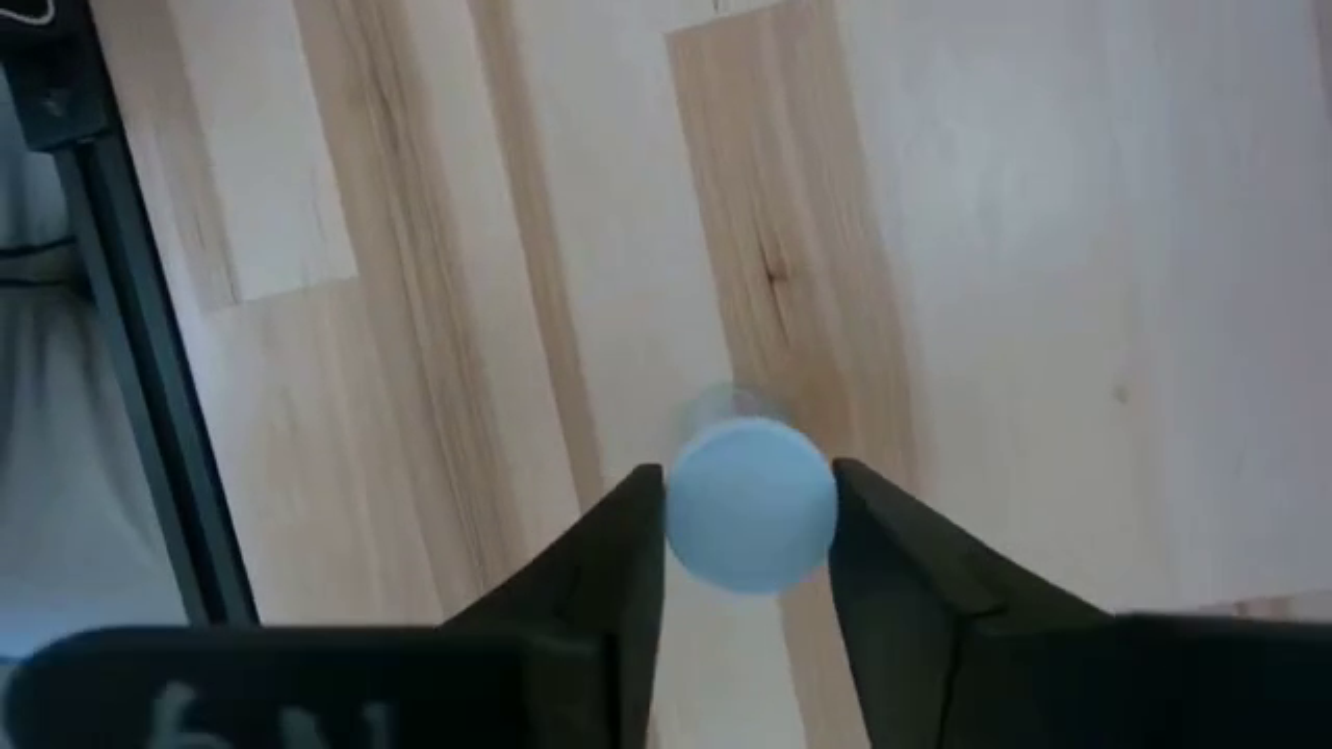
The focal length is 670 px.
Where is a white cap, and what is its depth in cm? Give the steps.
Position in the image: (750, 506)
Endpoints: (751, 419), (751, 591)
Apparent size = 591 - 419 = 172 px
Actual size ≈ 2.5 cm
Depth = focal length · actual size / apparent size = 670 · 2.5 / 172 = 9.7 cm
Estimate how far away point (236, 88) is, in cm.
16.4
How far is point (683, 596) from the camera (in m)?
0.167
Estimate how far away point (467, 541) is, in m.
0.173
